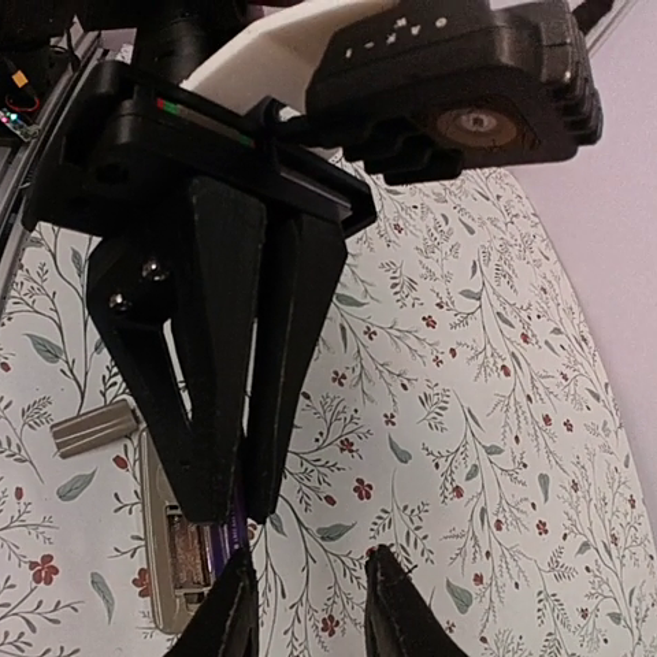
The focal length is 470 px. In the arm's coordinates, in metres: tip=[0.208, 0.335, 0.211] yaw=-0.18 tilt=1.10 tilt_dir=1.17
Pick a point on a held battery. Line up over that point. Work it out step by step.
Held battery: at (223, 526)
Going straight down, the gripper lands at: (184, 590)
Offset right in the picture ≈ -0.016 m (as if seen from straight overhead; perspective puts the point's pixel right of the landing spot)
Offset up in the picture ≈ 0.010 m
Picture right, in the arm's axes = (cos(yaw), sin(yaw)) = (cos(-0.18), sin(-0.18)) = (0.984, -0.179)
Picture up, in the arm's axes = (-sin(yaw), cos(yaw)) = (0.179, 0.984)
Move = offset right × picture right + offset up × picture up = -0.016 × (0.984, -0.179) + 0.010 × (0.179, 0.984) = (-0.014, 0.013) m
Goal = tip + move = (0.208, 0.335) + (-0.014, 0.013) = (0.194, 0.348) m
Length of the move = √((-0.014)² + 0.013²) = 0.019 m
Already lined up (within 0.02 m)? 0.019 < 0.02, so yes
